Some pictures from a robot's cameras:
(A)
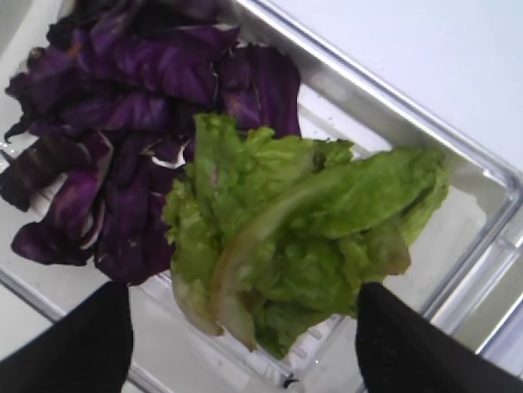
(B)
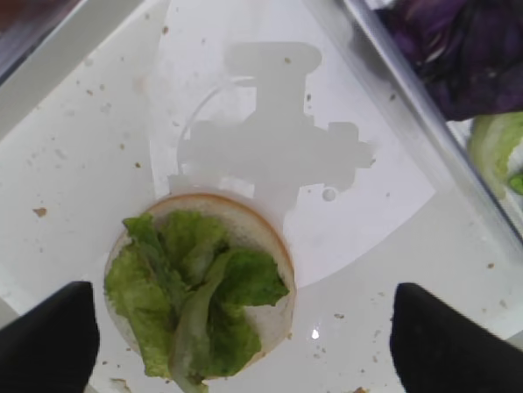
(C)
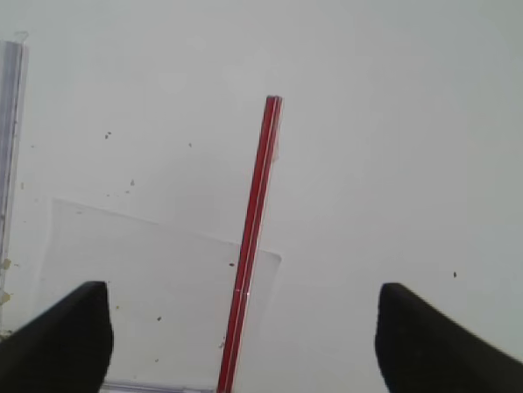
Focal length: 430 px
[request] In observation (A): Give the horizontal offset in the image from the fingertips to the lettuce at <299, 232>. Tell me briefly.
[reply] Something like 2.2 cm to the right.
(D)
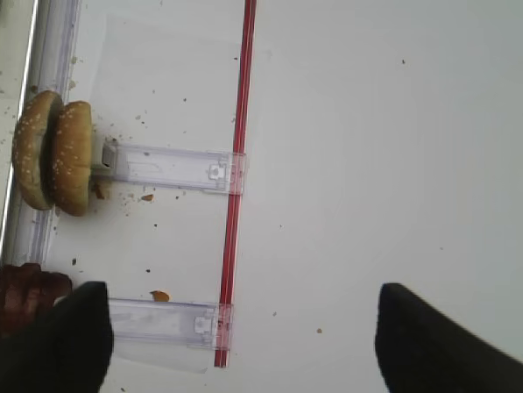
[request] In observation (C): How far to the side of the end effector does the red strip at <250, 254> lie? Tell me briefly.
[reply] Approximately 0.5 cm to the right.
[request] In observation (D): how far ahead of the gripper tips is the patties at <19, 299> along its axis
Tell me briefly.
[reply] 15.9 cm in the pointing direction.
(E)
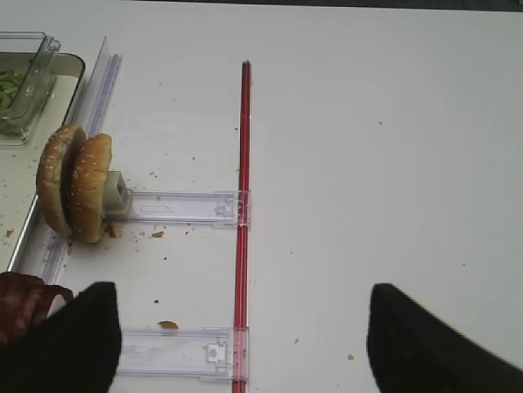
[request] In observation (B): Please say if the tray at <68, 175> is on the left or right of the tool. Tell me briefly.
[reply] From what I can see, left.
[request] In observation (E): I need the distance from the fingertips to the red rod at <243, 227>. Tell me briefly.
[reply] 27.9 cm in a straight line.
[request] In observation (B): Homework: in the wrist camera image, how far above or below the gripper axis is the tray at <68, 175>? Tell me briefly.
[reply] Jog 0.7 cm up.
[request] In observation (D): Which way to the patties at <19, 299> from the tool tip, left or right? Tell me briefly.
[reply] Left, as far as I can tell.
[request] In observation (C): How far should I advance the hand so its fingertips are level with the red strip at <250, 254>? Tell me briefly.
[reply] 16.4 cm forward.
